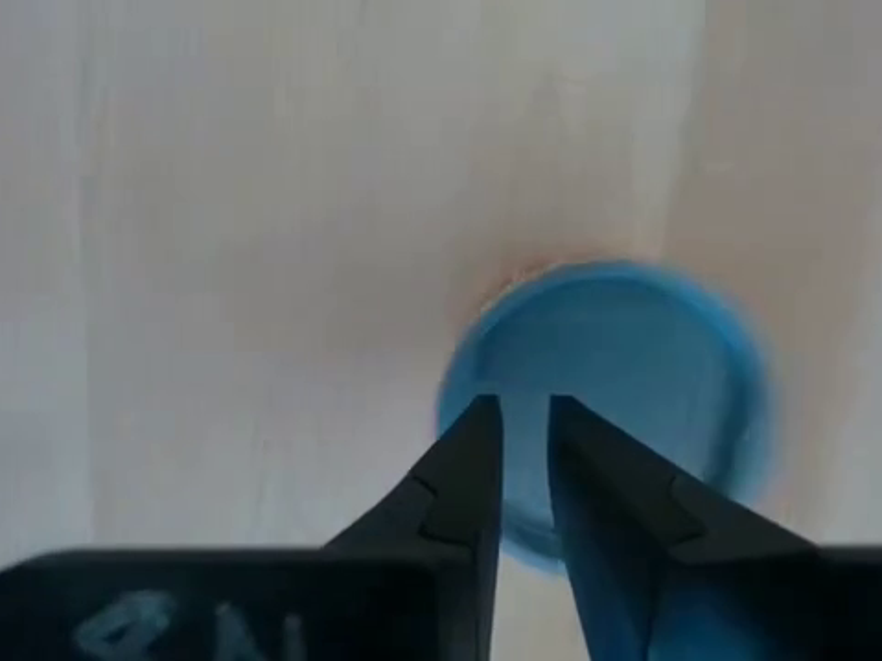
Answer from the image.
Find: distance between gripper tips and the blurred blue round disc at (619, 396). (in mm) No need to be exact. Distance is 40 mm.
